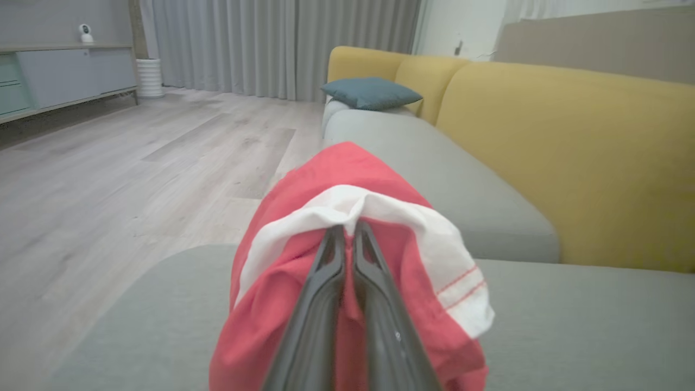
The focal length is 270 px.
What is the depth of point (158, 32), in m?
2.96
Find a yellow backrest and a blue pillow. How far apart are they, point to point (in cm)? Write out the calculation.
Yellow backrest: at (580, 133), depth ≈ 62.0 cm
Blue pillow: at (365, 93), depth ≈ 150.8 cm
Gap across the image ≈ 66.0 cm
Depth gap = 150.8 - 62.0 = 88.8 cm
Distance = √(gap across the image² + depth gap²) = √(66.0² + 88.8²) = 110.6 cm
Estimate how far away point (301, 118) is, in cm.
262.0
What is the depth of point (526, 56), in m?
1.26
